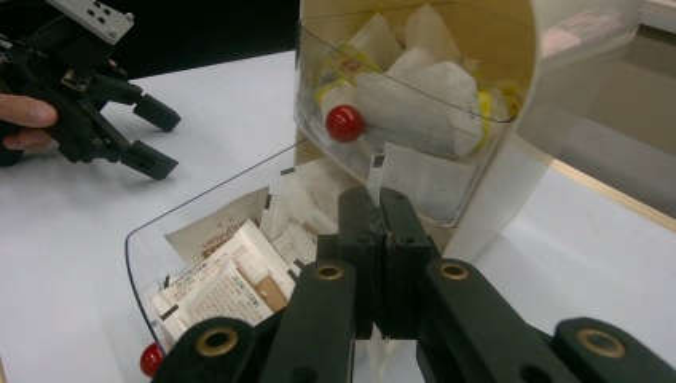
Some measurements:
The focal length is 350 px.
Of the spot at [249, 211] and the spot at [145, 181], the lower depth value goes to the spot at [249, 211].
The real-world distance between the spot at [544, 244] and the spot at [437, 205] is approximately 217 mm.
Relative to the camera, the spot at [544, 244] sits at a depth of 312 mm.
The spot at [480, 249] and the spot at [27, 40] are 362 mm apart.
